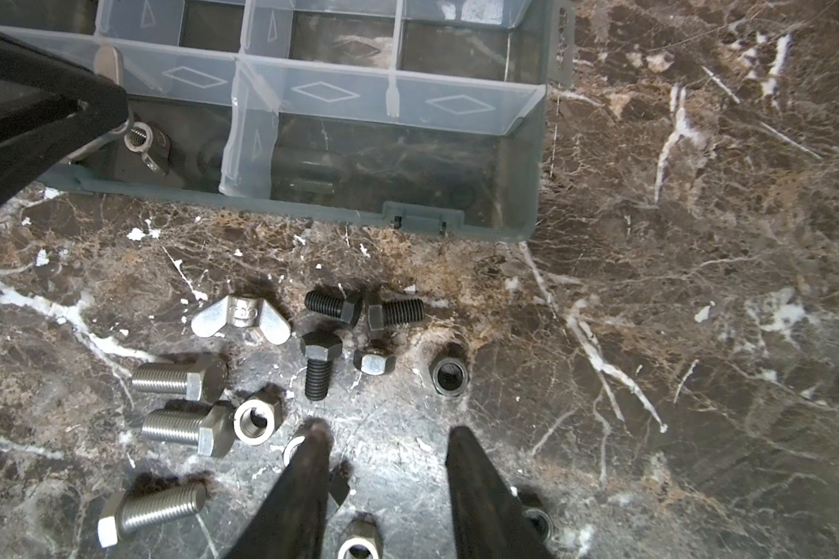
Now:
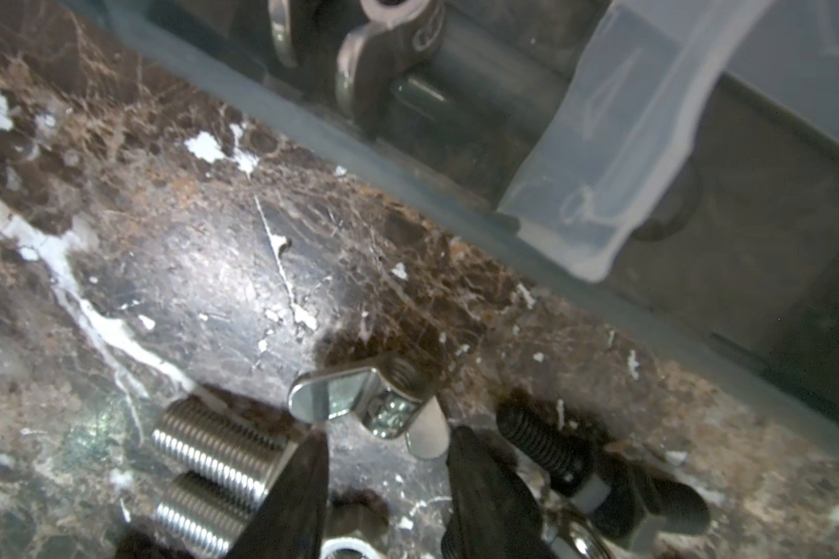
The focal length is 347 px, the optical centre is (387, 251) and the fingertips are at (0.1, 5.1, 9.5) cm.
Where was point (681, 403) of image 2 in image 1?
[397, 260]
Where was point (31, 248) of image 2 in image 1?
[62, 317]
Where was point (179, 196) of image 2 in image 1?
[128, 261]
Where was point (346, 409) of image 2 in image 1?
[221, 322]
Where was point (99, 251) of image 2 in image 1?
[95, 304]
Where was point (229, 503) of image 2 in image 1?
[180, 412]
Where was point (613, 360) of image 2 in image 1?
[353, 252]
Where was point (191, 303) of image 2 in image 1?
[144, 312]
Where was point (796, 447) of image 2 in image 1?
[465, 258]
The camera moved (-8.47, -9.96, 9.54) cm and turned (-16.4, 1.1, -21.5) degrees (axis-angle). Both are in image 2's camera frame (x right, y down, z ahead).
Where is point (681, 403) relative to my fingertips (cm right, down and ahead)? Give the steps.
Same point in image 1: (397, 260)
Lens distortion: small
Without the rotation = (397, 260) rotated by (16.4, -1.1, 21.5) degrees = (405, 163)
Shift in x = 405 − 681 = -276 px
Pixels from centre = 405 − 387 = 18 px
Depth = (focal length × move right − pixels from centre × move ahead) / shift = (347 × (-8.47) − 18 × 9.54) / (-276) = (-2939.09 − 171.72) / (-276) = -3110.81 / (-276) = 11.3 cm
Right of the camera ≈ 9.6 cm
Down from the camera ≈ 4.7 cm
Offset = (right, down, depth) − fingertips = (9.6, 4.7, 11.3) − (0.1, 5.1, 9.5) = (9.5, -0.4, 1.8) cm
Between the fingers? no
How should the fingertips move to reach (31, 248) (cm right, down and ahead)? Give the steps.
Same point in image 1: (62, 317)
Lens distortion: small
Without the rotation = (62, 317) rotated by (16.4, -1.1, 21.5) degrees = (54, 87)
Shift in y = 87 − 248 = -161 px
Pixels from centre = 87 − 251 = -164 px
Depth = (focal length × move down − pixels from centre × move ahead) / shift = (347 × (-9.96) − (-164) × 9.54) / (-161) = (-3456.12 − (-1564.56)) / (-161) = -1891.56 / (-161) = 11.7 cm
Right of the camera = (x − centre x) × depth / focal length = (31 − 387) × 11.7 / 347 = -12.0 cm
Down from the camera = (y − centre y) × depth / focal length = (248 − 251) × 11.7 / 347 = -0.1 cm
Offset = (right, down, depth) − fingertips = (-12.0, -0.1, 11.7) − (0.1, 5.1, 9.5) = (-12.1, -5.2, 2.2) cm
Between the fingers? no
